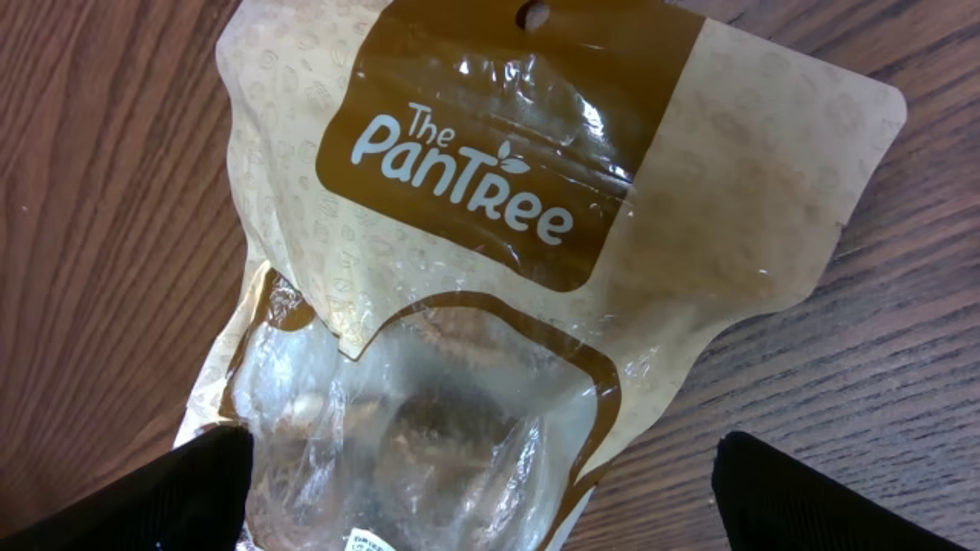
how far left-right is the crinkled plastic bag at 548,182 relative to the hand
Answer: Probably 14 mm right.
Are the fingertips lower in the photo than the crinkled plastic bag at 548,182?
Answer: Yes.
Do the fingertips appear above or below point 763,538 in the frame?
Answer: The fingertips appear above point 763,538 in the frame.
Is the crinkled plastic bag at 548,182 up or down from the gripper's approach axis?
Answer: The gripper should go up.
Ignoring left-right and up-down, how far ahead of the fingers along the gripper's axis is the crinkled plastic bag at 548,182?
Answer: The crinkled plastic bag at 548,182: 34 mm.
